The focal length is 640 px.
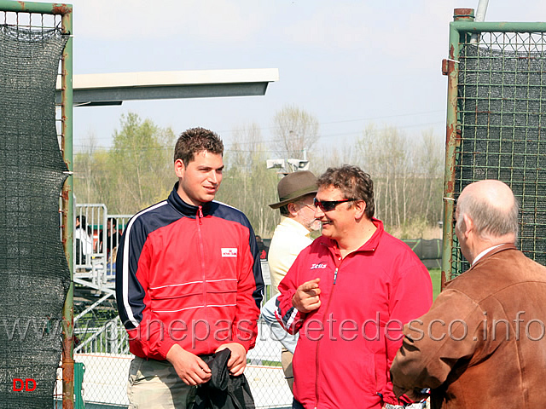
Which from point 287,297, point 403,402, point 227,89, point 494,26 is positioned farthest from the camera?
point 227,89

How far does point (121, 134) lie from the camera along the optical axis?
48312mm

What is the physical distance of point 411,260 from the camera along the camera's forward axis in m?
3.10

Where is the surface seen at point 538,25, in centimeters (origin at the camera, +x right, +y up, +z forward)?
(178, 121, 427)

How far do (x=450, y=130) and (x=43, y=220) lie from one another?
2763 millimetres

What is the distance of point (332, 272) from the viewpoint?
320 centimetres

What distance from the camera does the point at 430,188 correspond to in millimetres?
50312

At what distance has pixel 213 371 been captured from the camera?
3.35 meters

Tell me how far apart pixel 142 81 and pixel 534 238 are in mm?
5801

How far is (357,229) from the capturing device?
323 cm

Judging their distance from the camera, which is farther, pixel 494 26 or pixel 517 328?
pixel 494 26

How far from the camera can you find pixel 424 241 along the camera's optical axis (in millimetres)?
33938

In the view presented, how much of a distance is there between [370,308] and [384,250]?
0.98 ft

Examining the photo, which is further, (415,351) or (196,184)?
(196,184)

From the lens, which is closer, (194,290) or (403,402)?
(403,402)

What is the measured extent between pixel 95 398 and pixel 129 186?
40.7 metres

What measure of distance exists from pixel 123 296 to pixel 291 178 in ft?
4.93

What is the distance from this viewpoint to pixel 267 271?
12336 mm

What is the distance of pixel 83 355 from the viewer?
7.50 meters

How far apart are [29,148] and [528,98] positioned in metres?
3.33

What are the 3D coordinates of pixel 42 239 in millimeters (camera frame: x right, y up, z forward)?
(-1470, -226, 4047)

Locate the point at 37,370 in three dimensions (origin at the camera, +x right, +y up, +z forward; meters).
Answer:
(-1.51, -1.06, 4.07)

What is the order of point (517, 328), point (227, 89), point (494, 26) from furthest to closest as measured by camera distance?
point (227, 89) → point (494, 26) → point (517, 328)
